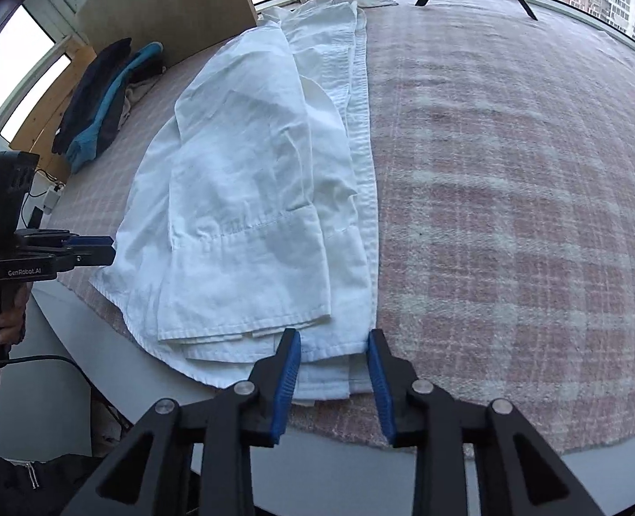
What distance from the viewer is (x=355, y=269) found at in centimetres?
13.5

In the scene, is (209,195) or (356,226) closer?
(356,226)

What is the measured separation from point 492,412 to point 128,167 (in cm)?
45.3

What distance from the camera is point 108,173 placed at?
34.4cm

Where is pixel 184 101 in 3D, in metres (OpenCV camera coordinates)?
(-0.156, -0.182, 0.250)

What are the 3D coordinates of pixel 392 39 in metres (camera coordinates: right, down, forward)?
(0.083, -0.255, 0.230)

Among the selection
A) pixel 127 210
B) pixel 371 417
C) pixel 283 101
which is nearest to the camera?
pixel 371 417

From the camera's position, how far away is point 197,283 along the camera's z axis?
15.7 centimetres

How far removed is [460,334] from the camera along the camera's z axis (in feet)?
0.38

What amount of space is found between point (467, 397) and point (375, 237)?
0.321 feet

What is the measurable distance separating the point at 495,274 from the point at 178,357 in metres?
0.20

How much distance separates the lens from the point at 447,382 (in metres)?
0.11

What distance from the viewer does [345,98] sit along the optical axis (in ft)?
0.62

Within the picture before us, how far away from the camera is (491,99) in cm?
15.9

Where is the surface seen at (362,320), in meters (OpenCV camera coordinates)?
(0.021, 0.030, 0.125)

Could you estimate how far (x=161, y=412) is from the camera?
0.06 meters

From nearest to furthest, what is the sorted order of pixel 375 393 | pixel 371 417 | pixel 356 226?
1. pixel 375 393
2. pixel 371 417
3. pixel 356 226

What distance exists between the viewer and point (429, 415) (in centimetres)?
6.0

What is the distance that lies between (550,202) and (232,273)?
201 millimetres

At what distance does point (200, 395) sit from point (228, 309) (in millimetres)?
67

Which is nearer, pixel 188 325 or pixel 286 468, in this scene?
pixel 286 468

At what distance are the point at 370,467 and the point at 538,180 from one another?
0.643ft

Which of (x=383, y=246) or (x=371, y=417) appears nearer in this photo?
(x=371, y=417)
